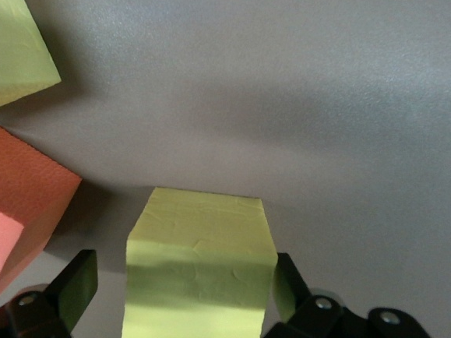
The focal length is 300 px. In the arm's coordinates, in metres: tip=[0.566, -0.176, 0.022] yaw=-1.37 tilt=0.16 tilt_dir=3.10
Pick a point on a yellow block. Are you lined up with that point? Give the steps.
Yellow block: pixel (199, 264)
Where the gripper would land: (185, 268)
Gap right in the image ≈ 0.010 m
Gap up in the image ≈ 0.024 m
Image right, in the arm's axes = (cos(yaw), sin(yaw)) = (cos(-1.37), sin(-1.37)) = (0.199, -0.980)
Image up, in the arm's axes = (-sin(yaw), cos(yaw)) = (0.980, 0.199)
Move = gap right × image right + gap up × image up = 0.010 × (0.199, -0.980) + 0.024 × (0.980, 0.199) = (0.026, -0.005) m
Target = tip + move = (0.566, -0.176) + (0.026, -0.005) = (0.592, -0.181) m
Length of the move = √(0.026² + (-0.005)²) = 0.026 m
Lined up (within 0.02 m)? 0.026 ≥ 0.02, so no
